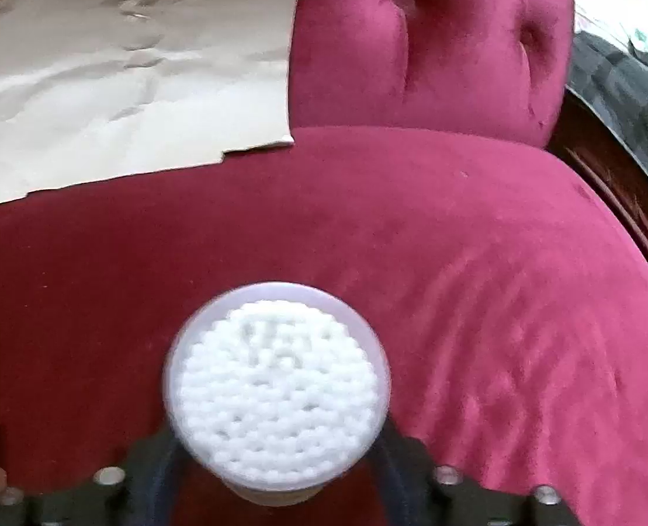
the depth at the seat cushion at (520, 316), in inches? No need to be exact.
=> That's 8 in.
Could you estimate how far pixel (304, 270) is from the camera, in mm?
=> 204 mm from the camera.
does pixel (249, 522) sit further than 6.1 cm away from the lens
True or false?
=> true
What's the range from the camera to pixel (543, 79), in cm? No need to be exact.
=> I'd estimate 37 cm.
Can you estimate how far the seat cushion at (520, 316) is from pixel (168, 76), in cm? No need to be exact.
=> They're about 33 cm apart.
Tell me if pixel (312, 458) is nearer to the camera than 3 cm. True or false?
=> false
